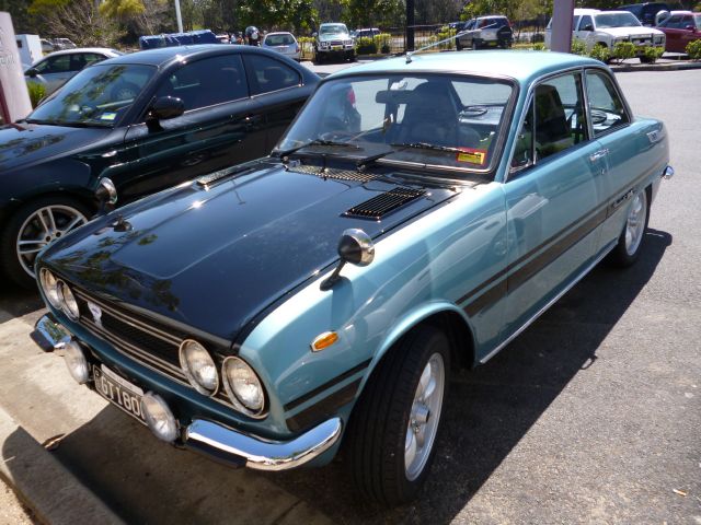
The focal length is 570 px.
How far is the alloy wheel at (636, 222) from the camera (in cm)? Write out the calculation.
Edge pixels: (644, 190), (628, 261)
Real span ≈ 44.9 cm
Apparent span = √((644 - 628)² + (261 - 190)²) = 73 px
Distance from the camera = focal length · real span / apparent span = 570 · 44.9 / 73 = 350.6 cm
